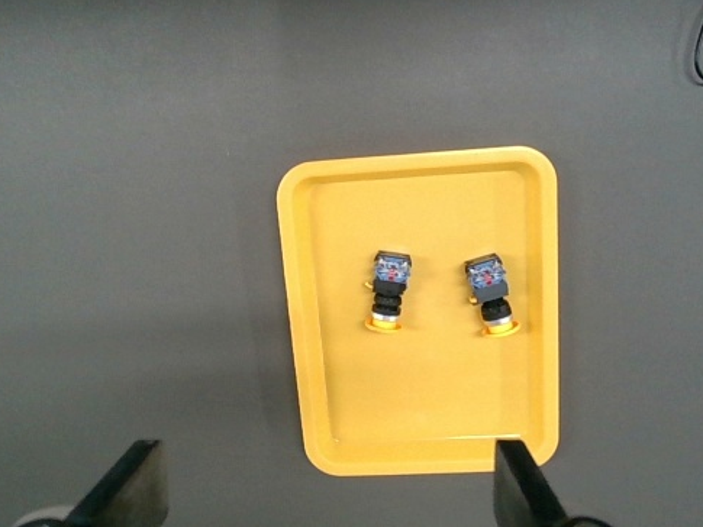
What is the distance between the camera and the point at (403, 500)? Measure in inches. Answer in a sentence.
The point at (403, 500) sits about 24.9 inches away.

How much distance separates the camera from the point at (150, 426)? Measure in inches. Tell me briefly.
25.3 inches or so.

Find the distance between the point at (622, 31) and the camera. Measure in inches. Answer in a sentence.
The camera is 20.2 inches from the point at (622, 31).

If I'm looking through this camera, how far away is the point at (426, 464)? Measure in inches. Tell me briefly.
Roughly 23.3 inches from the viewpoint.

If you stretched a string from the point at (261, 129) straight to the point at (573, 345), how long would it be? Measure in inches. Tell me briefly.
Approximately 15.3 inches.

Is the point at (680, 99) less than 10 inches from the camera? Yes or no?
no

distance camera the point at (261, 129)
Measure in inches. Tell me briefly.
Maybe 22.1 inches.

Please tell me the depth of the point at (573, 345) as seen from the camera. Measure in inches. Tell me briefly.
22.8 inches, roughly.

